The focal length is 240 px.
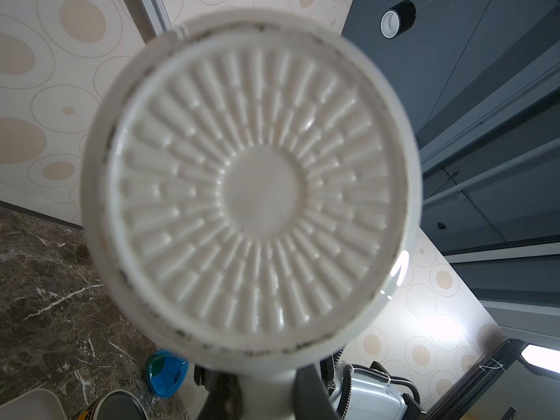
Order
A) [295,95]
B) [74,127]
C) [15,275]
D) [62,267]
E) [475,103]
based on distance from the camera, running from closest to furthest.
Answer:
1. [295,95]
2. [15,275]
3. [74,127]
4. [62,267]
5. [475,103]

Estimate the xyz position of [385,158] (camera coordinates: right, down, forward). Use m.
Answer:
(0.026, -0.012, 0.061)

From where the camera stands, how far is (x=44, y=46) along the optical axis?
0.324 meters

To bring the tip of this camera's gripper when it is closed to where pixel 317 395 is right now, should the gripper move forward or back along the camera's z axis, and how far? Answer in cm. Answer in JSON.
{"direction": "back", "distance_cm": 3.1}

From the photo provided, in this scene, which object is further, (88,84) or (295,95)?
(88,84)

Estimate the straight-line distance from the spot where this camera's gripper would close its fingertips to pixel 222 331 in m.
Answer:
0.046

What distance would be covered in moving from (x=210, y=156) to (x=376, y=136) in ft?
0.139

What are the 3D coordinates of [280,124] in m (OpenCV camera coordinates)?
(0.000, -0.020, 0.060)

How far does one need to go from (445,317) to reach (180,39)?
102.4 cm

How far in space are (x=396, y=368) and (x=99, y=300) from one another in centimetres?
87.7

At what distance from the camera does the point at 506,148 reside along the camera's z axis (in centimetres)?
229.1

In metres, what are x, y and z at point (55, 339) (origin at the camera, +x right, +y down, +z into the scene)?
(-0.387, 0.208, 0.376)

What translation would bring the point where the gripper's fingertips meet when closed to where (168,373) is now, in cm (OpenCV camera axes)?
(-26.3, 31.8, 45.5)

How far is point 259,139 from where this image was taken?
6.0 cm

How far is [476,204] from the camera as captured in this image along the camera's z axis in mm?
2750

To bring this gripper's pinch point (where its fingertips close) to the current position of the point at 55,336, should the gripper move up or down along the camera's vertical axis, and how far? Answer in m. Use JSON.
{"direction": "down", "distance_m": 0.154}

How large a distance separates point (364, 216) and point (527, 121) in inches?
115.83

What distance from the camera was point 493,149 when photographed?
2.389 meters

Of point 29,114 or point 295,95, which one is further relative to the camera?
point 29,114

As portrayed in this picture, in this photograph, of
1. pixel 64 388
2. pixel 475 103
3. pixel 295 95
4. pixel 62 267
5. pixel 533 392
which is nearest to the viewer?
pixel 295 95

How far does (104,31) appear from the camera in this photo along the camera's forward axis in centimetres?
35.6

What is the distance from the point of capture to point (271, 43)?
56 millimetres

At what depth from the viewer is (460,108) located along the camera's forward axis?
241.7cm

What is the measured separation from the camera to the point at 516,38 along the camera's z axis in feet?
6.115

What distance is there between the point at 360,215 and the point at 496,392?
101.2cm

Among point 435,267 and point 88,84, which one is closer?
point 88,84

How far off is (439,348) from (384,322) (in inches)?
7.23
